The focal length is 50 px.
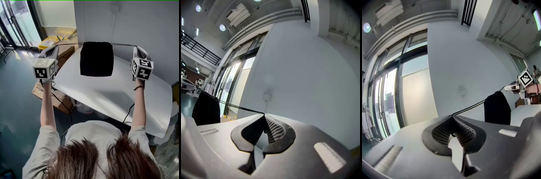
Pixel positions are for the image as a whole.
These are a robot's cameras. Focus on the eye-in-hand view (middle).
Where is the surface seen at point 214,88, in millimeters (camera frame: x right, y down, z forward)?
(-3168, -46, 2068)

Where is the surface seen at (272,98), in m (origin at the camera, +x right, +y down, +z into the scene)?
(0.024, 0.090, 0.527)

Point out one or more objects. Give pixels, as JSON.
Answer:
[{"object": "cord", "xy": [239, 107]}, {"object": "bag", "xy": [205, 108]}]

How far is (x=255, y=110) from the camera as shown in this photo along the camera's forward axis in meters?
0.546

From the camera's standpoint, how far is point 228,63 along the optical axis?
228.3cm

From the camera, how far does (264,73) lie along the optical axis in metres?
0.658

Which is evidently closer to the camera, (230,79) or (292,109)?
(292,109)

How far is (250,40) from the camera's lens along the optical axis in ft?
8.528

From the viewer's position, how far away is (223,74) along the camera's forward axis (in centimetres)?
227.9

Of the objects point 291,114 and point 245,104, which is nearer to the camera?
point 291,114

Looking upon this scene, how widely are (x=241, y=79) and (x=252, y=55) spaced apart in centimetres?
95.9

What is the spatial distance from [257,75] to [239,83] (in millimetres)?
989

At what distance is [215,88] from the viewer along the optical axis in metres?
2.078

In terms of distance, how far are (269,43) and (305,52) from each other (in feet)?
2.386

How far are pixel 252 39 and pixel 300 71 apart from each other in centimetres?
395.6

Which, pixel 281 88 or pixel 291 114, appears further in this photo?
pixel 281 88

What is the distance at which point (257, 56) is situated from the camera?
821 millimetres

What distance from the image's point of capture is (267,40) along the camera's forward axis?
3.057ft
